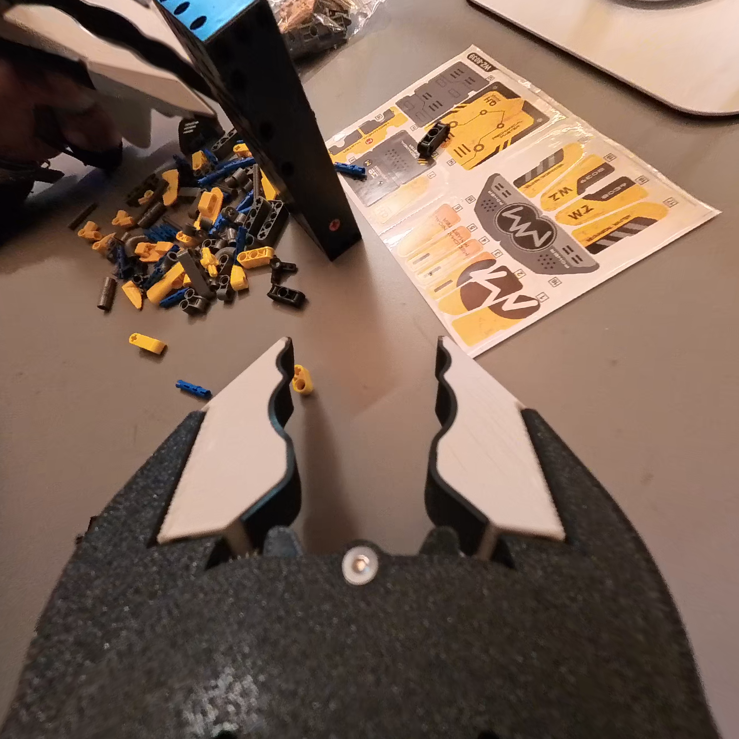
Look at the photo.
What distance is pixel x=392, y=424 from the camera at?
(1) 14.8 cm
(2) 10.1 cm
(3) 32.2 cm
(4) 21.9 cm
1
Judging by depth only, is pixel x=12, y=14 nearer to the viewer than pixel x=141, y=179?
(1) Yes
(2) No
1
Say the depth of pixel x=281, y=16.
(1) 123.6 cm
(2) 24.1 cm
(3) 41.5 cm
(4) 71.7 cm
2
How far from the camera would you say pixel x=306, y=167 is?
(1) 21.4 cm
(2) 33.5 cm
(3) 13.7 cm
3
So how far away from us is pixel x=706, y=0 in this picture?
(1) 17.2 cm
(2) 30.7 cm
1
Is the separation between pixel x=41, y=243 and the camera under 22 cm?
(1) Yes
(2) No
2
